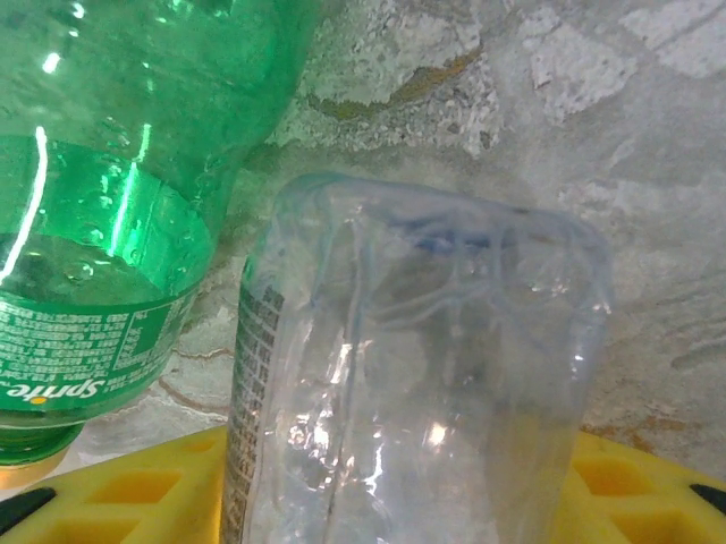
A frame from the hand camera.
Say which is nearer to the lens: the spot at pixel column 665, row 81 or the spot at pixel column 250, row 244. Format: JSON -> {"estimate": "spot at pixel column 665, row 81"}
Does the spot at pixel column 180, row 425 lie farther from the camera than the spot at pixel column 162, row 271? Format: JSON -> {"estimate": true}
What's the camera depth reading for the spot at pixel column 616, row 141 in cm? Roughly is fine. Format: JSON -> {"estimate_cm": 7}
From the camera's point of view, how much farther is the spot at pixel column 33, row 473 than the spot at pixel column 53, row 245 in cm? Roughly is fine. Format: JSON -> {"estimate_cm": 5}
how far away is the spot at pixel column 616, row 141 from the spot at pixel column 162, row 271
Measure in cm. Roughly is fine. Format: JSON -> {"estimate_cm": 9}
